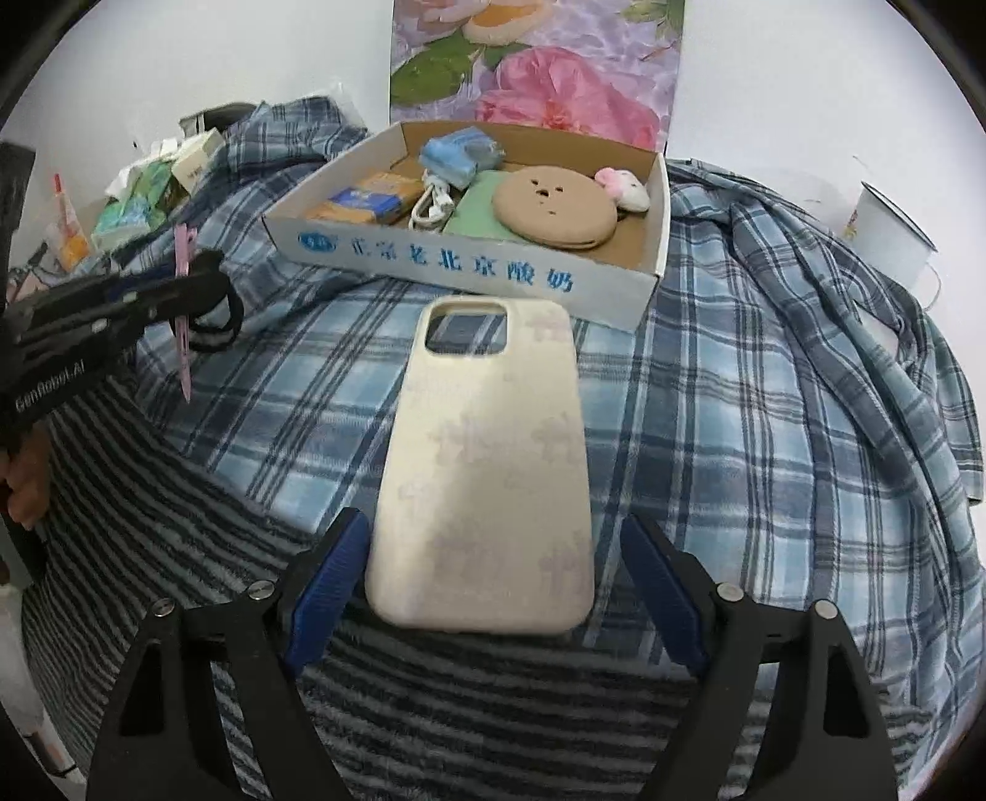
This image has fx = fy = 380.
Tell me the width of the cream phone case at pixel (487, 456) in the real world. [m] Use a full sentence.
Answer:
The span of the cream phone case at pixel (487, 456) from edge to edge is 0.069 m.
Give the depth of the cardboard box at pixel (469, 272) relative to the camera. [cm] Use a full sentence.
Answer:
The cardboard box at pixel (469, 272) appears at a camera distance of 18.3 cm.
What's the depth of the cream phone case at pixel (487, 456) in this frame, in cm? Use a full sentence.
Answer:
From the lens, the cream phone case at pixel (487, 456) is about 12.9 cm away.
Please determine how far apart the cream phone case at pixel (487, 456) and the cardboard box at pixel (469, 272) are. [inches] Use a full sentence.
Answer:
The cream phone case at pixel (487, 456) and the cardboard box at pixel (469, 272) sit about 4.0 in from each other.
